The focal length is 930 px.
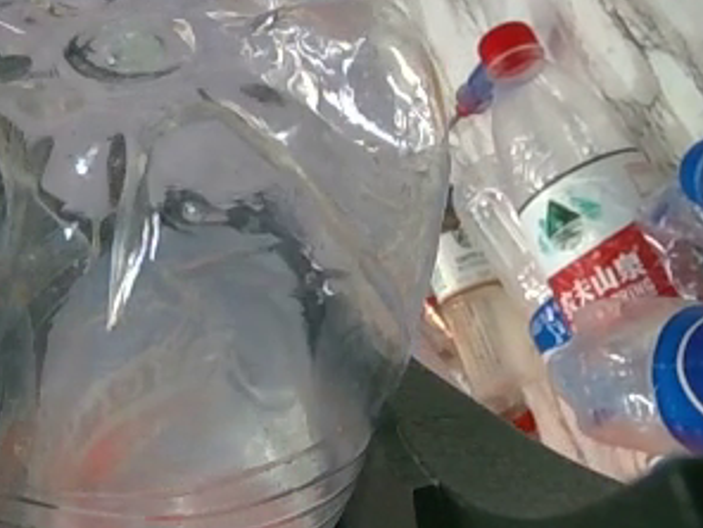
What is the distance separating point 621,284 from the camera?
0.44 m

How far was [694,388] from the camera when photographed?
1.104ft

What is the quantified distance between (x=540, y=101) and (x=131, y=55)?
45.3 centimetres

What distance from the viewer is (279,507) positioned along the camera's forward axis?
94mm

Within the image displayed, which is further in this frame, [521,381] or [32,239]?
[521,381]

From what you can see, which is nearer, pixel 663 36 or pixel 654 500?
pixel 654 500

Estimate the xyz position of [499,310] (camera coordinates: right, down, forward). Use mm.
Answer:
(112, 34, 743)

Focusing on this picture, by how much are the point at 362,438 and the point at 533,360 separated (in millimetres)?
660

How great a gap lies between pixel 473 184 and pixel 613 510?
70.1 centimetres

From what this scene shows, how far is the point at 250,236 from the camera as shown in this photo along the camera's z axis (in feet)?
0.29

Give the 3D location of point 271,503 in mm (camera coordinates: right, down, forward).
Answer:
(-8, 23, 92)

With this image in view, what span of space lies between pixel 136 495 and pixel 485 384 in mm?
676

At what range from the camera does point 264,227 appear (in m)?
0.09

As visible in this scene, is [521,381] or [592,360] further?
[521,381]

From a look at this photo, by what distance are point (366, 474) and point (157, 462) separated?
0.070ft

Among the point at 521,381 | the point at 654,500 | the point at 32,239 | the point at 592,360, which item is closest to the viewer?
the point at 654,500

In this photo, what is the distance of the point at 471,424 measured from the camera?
0.09 meters

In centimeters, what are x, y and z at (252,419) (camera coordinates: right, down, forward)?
(-0.9, 1.5, 8.9)

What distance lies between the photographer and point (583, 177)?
46.0cm

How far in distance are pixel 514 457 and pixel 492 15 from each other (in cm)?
55.3

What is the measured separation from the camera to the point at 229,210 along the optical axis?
0.288 ft

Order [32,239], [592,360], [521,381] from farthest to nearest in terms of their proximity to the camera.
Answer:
[521,381], [592,360], [32,239]

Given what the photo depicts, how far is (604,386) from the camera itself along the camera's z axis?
39.1 centimetres
